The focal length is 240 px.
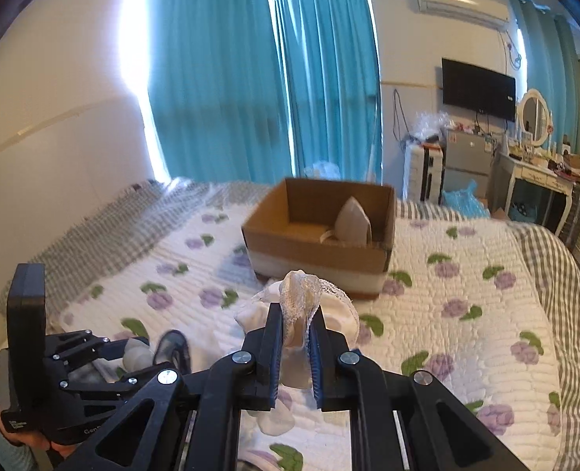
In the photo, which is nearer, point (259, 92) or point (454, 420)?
point (454, 420)

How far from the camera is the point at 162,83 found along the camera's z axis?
0.970 m

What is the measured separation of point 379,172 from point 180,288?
2.180m

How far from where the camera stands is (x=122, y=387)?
0.384 ft

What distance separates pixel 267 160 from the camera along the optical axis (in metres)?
2.033

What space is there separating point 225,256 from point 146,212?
317 millimetres

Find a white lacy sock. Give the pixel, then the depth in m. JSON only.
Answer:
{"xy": [299, 299], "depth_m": 0.111}

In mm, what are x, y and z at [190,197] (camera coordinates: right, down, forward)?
(-328, -127, 745)

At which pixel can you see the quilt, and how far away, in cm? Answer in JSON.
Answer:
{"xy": [471, 310], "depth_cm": 27.5}

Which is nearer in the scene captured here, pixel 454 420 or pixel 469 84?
pixel 454 420

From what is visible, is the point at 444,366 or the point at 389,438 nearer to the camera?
the point at 389,438

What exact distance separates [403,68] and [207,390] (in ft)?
7.648

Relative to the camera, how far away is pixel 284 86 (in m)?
2.014

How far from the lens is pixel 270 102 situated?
6.286 feet

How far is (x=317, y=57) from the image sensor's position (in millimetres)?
1828

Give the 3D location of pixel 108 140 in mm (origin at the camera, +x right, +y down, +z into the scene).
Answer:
(-758, -409, 737)

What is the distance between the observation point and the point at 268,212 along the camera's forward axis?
1.430 feet

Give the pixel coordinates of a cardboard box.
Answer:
[318,240]

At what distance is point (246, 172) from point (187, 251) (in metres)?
1.406

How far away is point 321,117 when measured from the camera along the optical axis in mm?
2136
